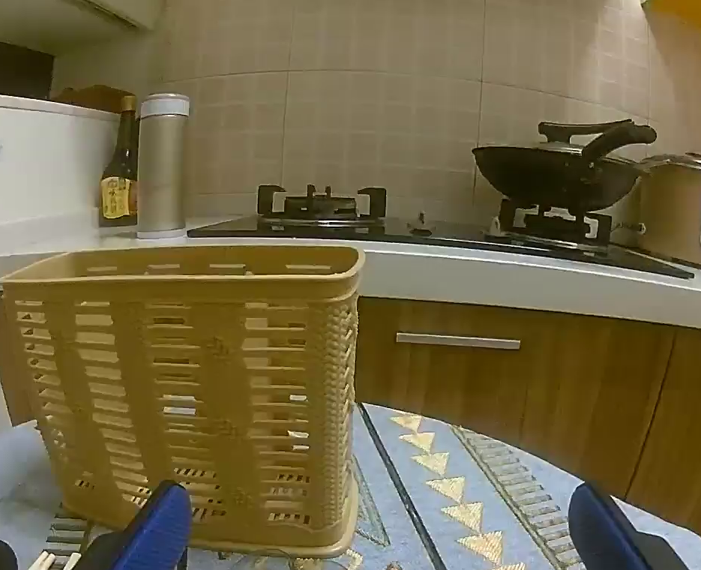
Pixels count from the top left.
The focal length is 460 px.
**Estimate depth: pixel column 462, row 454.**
11.7in

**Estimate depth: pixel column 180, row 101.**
22.9in

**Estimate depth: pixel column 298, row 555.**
8.1in

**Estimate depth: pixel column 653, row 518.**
9.0in

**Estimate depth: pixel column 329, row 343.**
7.0in

